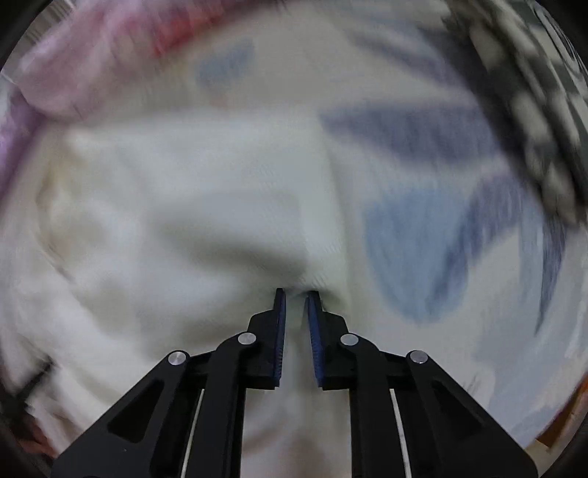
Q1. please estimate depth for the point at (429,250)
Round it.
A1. Roughly 5 inches.

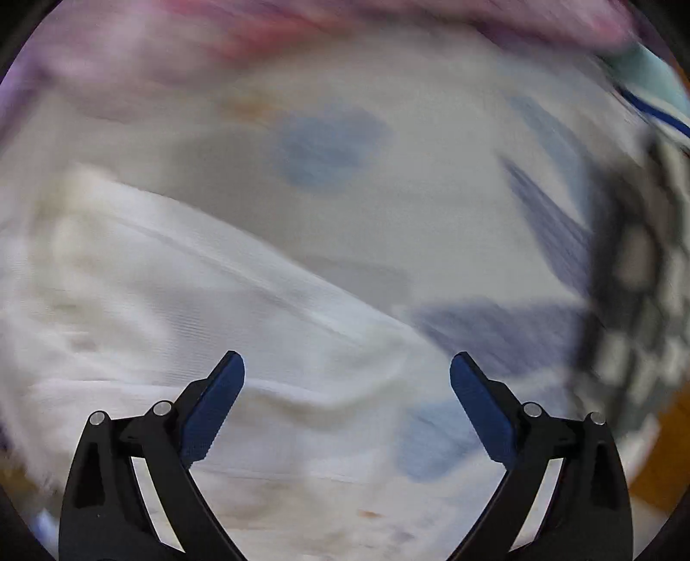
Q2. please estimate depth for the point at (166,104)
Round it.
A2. Roughly 6 inches.

